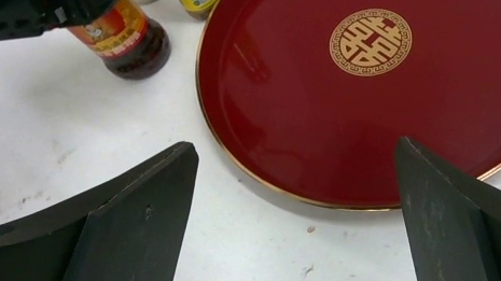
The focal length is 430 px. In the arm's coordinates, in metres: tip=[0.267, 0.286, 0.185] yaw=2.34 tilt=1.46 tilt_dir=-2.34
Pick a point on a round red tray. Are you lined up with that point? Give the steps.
Round red tray: pixel (389, 20)
Spot straight below the gripper: (368, 254)
Error right in the picture ≈ 0.037 m
Error up in the picture ≈ 0.190 m
Picture right, in the arm's axes = (cos(yaw), sin(yaw)) = (cos(2.34), sin(2.34)) = (-0.696, 0.718)
Picture up, in the arm's axes = (-sin(yaw), cos(yaw)) = (-0.718, -0.696)
Move = error right × picture right + error up × picture up = 0.037 × (-0.696, 0.718) + 0.190 × (-0.718, -0.696) = (-0.162, -0.106) m
Target = tip + move = (0.267, 0.286) + (-0.162, -0.106) = (0.105, 0.180) m
Distance to move = √((-0.162)² + (-0.106)²) = 0.194 m
Lined up (within 0.02 m)? 0.194 ≥ 0.02, so no
